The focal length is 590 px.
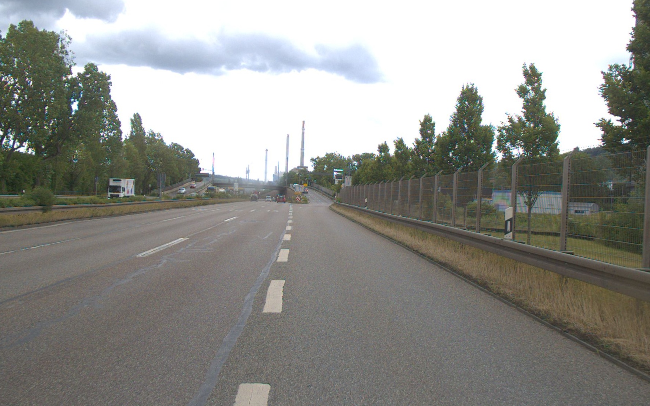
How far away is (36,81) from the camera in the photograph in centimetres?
7243

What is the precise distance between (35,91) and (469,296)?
75.8m

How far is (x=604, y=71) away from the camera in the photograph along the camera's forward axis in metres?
12.8

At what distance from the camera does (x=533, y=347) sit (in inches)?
240

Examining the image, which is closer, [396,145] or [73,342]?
[73,342]

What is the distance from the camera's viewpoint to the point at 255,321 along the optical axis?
7216 millimetres

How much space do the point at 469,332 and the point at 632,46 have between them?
9.09 m

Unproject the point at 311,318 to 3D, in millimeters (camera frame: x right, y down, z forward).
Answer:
(-175, 1382, 7491)

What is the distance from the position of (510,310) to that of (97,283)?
6686 mm

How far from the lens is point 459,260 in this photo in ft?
41.1

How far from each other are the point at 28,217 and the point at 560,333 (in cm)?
2333

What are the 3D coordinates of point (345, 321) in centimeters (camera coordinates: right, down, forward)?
(25, 139, 735)

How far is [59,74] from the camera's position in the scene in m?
75.9

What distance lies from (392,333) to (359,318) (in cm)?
92

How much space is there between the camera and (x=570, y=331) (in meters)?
6.67

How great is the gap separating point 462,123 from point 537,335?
72.7 feet

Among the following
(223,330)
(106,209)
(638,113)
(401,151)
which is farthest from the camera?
(401,151)

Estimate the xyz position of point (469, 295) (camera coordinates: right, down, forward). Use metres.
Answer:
(2.26, 1.38, 9.29)

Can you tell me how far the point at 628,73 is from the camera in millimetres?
12755

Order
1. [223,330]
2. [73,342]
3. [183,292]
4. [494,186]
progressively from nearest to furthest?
[73,342] < [223,330] < [183,292] < [494,186]

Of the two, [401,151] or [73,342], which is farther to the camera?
[401,151]

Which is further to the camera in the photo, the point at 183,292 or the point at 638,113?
the point at 638,113

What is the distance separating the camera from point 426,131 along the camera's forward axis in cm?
3568
